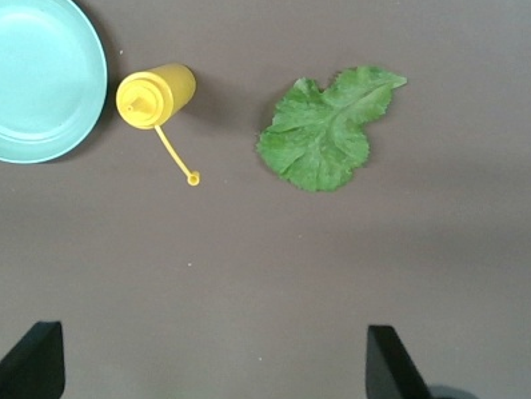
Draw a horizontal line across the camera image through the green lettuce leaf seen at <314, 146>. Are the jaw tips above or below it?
The jaw tips appear below the green lettuce leaf seen at <314, 146> in the camera image.
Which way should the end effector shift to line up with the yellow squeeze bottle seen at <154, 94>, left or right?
Left!
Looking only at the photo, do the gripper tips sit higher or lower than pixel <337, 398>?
The gripper tips are higher in the photo.
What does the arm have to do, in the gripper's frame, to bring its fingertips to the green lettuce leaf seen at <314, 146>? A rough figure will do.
That's 8 centimeters right, 2 centimeters up and 40 centimeters forward.
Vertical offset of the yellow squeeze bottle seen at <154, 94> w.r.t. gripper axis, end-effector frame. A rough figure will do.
7 centimeters up in the wrist view.
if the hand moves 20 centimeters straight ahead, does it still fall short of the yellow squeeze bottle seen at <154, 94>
yes
